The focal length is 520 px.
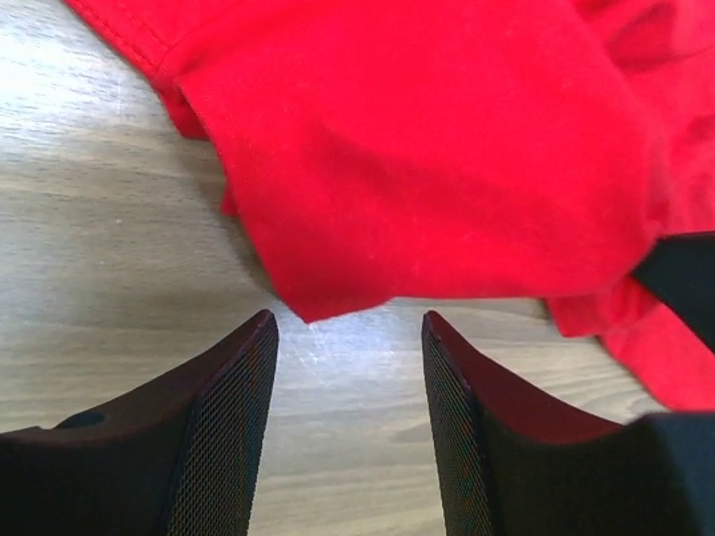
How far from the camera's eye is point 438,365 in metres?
0.114

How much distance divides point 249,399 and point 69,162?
85 mm

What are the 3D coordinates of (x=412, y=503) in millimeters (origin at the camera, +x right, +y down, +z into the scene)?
(23, 100, 221)

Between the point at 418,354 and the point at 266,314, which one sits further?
the point at 418,354

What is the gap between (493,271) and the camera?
0.570ft

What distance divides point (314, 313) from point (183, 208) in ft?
0.177

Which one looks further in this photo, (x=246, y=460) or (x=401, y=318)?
(x=401, y=318)

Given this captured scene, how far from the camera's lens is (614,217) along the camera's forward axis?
0.172m

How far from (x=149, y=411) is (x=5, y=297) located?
0.299ft

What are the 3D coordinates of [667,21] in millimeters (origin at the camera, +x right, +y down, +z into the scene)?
(120, -95, 195)

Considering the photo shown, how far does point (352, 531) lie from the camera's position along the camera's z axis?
210 millimetres

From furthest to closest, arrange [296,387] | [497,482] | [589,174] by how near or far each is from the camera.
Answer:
[296,387], [589,174], [497,482]

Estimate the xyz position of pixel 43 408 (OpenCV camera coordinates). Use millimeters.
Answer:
(-91, 41, 153)

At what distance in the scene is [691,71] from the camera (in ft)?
0.786

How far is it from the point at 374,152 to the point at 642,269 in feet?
0.396

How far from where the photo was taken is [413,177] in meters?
0.154

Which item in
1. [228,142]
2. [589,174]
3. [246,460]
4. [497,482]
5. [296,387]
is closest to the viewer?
[497,482]

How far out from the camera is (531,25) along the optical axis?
14.9cm

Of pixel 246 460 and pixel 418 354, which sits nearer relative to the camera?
pixel 246 460

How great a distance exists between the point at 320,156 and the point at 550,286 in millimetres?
91

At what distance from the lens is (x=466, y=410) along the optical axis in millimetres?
83

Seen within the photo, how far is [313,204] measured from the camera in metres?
0.152
